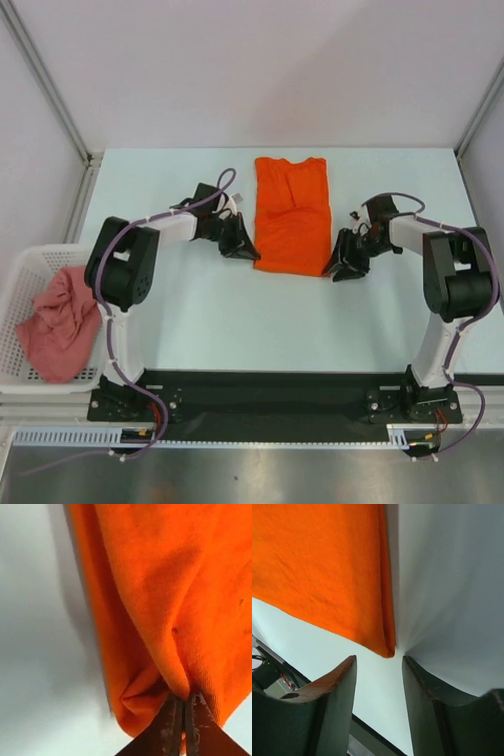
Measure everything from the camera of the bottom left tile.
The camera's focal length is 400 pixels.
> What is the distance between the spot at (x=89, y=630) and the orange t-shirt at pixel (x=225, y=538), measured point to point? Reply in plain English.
Roughly 59 mm.
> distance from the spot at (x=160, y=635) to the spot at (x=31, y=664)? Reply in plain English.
I get 41 mm.
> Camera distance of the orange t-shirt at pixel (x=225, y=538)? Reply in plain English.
146 mm, roughly.
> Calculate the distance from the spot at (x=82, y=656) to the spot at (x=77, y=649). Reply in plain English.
About 4 mm apart.
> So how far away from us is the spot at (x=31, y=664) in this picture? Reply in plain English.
Somewhere near 128 mm.
